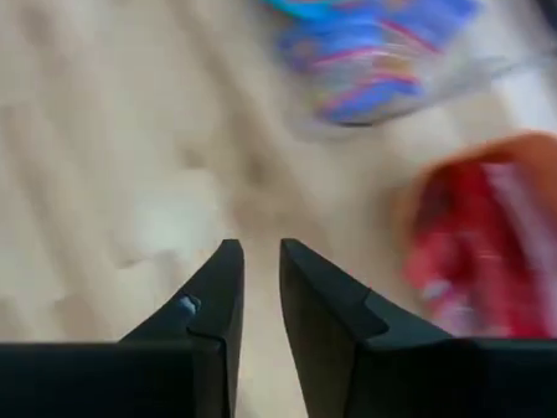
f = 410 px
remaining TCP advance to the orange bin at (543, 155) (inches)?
About 5.3 inches.
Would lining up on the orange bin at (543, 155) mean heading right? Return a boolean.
True
